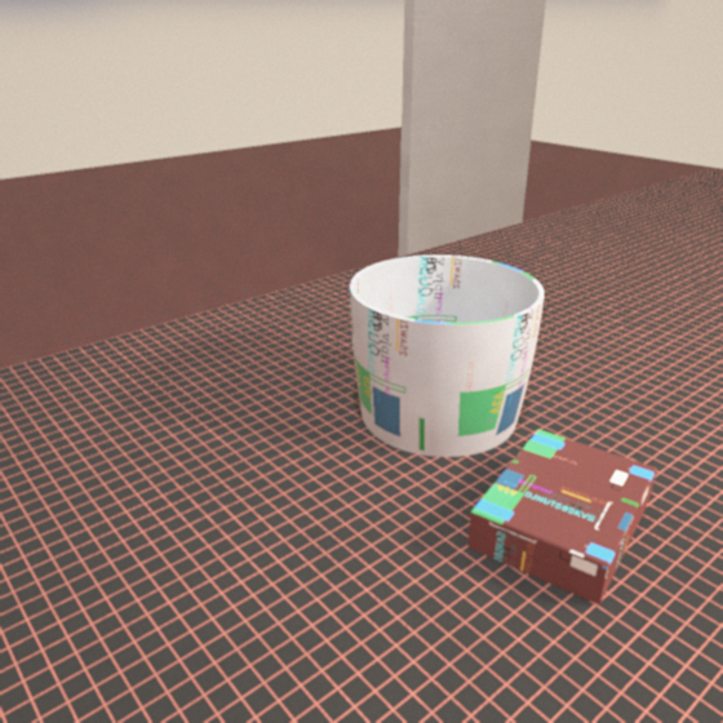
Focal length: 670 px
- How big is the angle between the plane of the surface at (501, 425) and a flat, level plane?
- 82°
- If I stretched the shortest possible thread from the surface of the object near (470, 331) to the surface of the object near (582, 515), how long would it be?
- 24 mm
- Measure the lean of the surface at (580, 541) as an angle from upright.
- 90°
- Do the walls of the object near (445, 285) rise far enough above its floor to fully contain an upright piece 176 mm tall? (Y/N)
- N
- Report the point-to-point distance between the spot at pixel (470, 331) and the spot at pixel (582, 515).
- 115 mm
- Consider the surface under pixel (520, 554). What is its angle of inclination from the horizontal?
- 90°
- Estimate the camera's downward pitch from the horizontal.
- 27°
